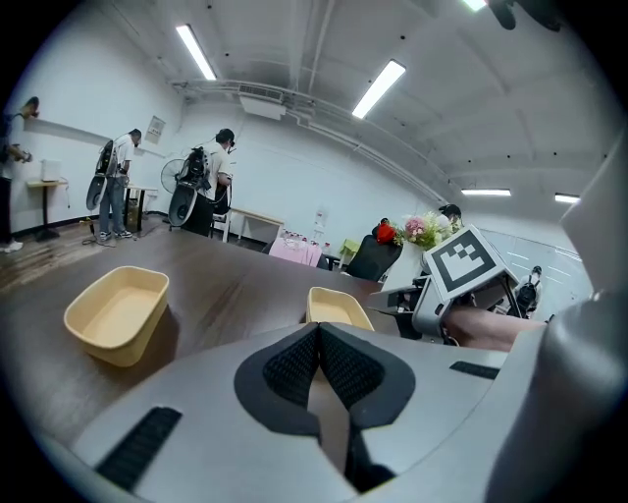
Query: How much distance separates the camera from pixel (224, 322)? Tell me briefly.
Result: I'd say 0.21 m.
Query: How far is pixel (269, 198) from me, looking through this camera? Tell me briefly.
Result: 3.01 m or so.
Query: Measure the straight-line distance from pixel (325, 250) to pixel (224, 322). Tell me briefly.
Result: ~3.02 m
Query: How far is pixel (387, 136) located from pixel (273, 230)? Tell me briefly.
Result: 3.50 m or so.
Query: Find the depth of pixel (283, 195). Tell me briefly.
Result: Depth: 3.04 m.
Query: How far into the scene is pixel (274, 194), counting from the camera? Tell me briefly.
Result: About 3.00 m from the camera.
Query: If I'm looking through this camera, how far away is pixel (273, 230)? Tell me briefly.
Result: Approximately 3.19 m.
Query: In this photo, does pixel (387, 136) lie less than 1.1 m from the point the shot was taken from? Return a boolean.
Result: false
